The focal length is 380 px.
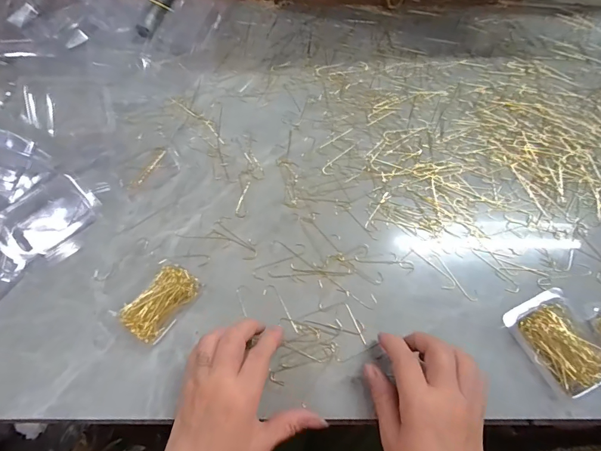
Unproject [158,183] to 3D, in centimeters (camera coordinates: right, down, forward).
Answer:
(-16.8, -5.0, 44.5)

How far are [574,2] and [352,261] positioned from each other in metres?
0.645

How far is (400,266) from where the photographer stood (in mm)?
401

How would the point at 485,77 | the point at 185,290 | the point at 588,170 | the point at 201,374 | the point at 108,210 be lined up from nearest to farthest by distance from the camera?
1. the point at 201,374
2. the point at 185,290
3. the point at 108,210
4. the point at 588,170
5. the point at 485,77

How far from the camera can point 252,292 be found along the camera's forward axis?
0.384 meters

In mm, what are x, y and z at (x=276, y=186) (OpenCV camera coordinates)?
(-28, -46, 445)

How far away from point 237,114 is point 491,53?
395mm

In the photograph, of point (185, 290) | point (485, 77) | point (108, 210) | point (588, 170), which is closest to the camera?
point (185, 290)

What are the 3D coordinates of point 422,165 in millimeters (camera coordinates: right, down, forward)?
(150, -74, 463)

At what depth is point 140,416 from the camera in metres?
0.335

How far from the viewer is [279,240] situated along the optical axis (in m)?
0.412

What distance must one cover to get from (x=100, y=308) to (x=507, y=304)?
1.330 feet

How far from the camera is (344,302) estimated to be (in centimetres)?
38.2

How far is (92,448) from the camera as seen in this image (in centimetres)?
58.3

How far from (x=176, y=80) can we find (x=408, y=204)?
0.354 meters

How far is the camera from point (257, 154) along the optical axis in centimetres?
46.9

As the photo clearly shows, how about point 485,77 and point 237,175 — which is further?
point 485,77

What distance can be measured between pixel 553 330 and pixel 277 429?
0.270 metres

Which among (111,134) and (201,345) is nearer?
(201,345)

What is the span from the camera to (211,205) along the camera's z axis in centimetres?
43.1

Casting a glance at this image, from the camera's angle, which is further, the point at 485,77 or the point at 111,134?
the point at 485,77

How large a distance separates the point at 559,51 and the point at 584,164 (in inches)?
8.55

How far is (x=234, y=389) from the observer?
11.56 inches
